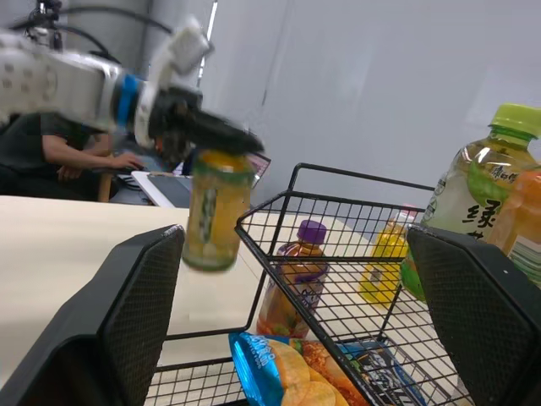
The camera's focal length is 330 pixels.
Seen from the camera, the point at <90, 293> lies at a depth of 6.3 cm.
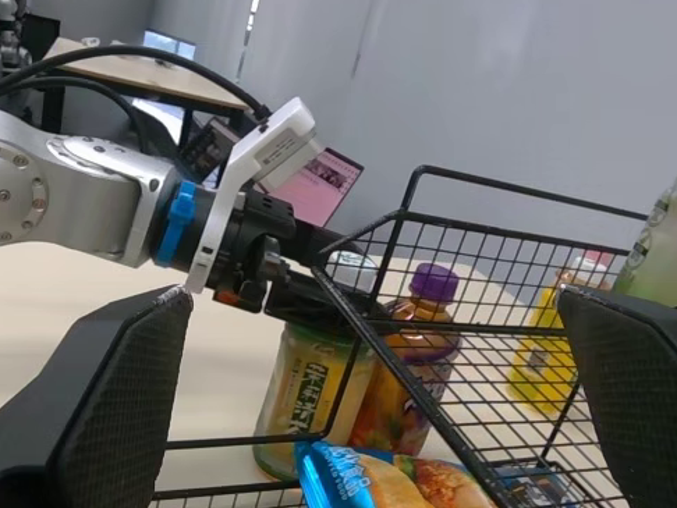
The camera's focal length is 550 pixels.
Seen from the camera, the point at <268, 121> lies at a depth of 29.7 cm.
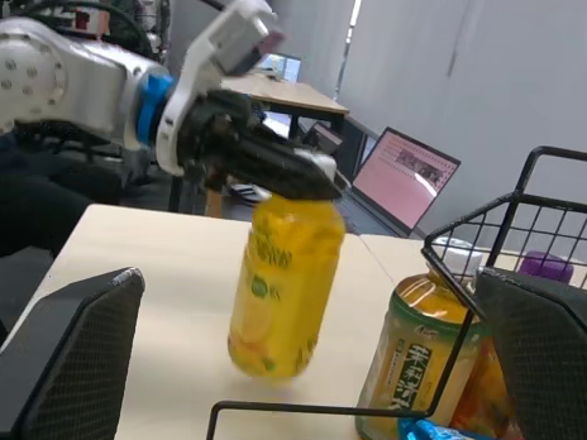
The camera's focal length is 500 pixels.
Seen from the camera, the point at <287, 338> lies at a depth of 35.2 cm.
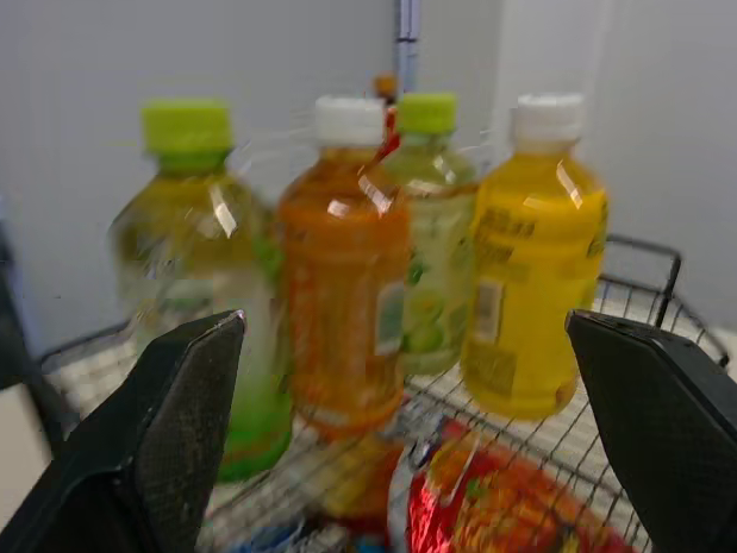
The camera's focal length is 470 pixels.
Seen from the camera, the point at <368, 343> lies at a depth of 21.3 cm.
